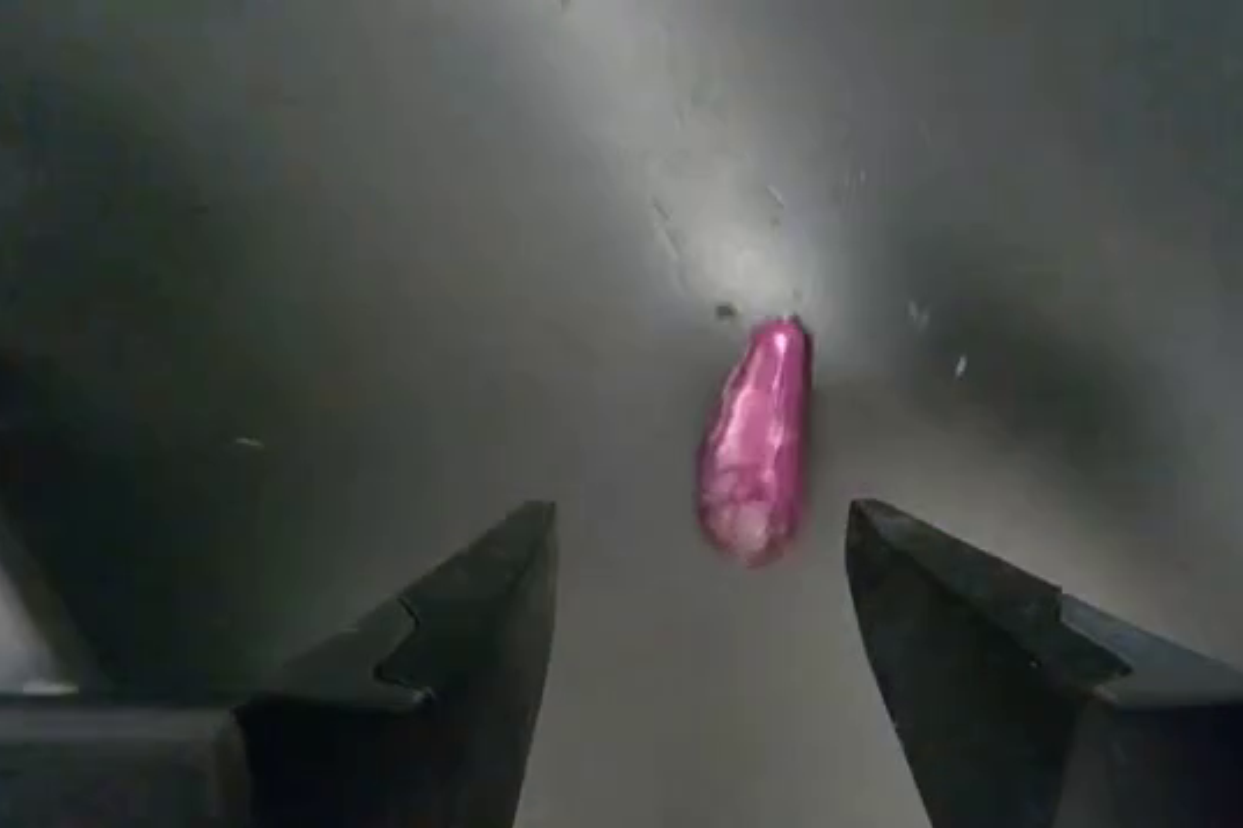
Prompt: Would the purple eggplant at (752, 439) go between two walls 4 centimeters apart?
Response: Yep.

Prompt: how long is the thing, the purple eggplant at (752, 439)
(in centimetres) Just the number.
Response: 5.6

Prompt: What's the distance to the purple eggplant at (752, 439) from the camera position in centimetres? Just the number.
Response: 16.9

